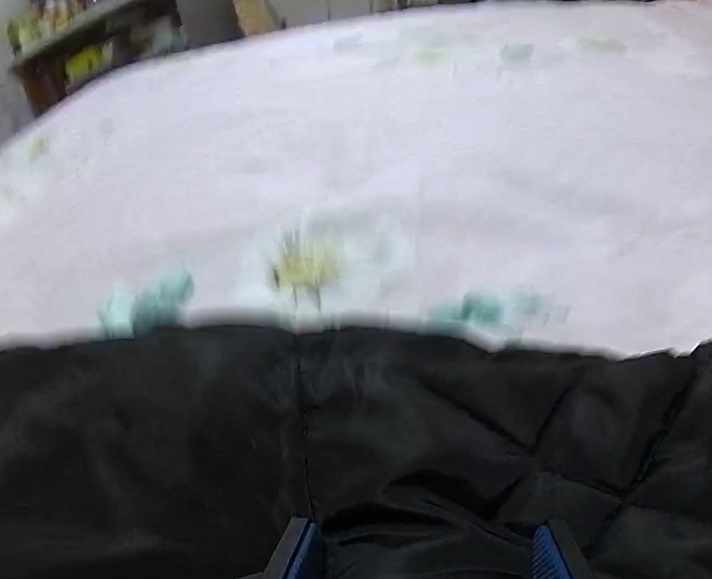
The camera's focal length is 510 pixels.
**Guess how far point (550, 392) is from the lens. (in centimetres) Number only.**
14.8

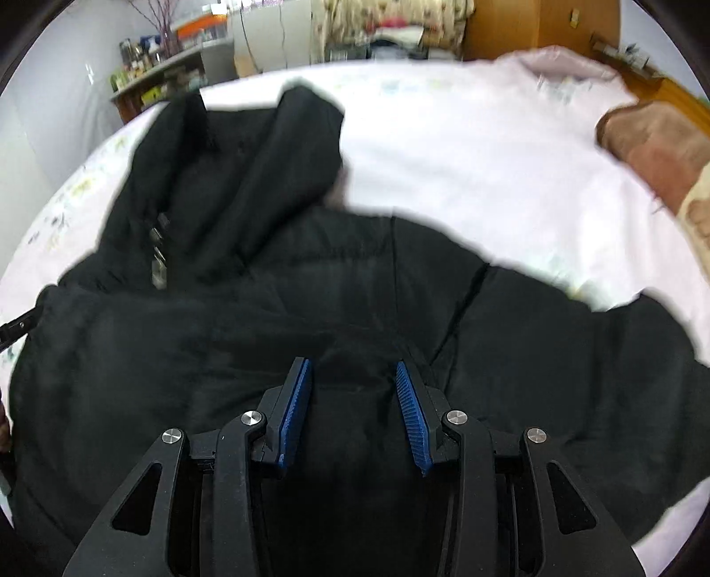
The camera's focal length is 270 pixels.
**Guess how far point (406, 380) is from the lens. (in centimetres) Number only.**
9.6

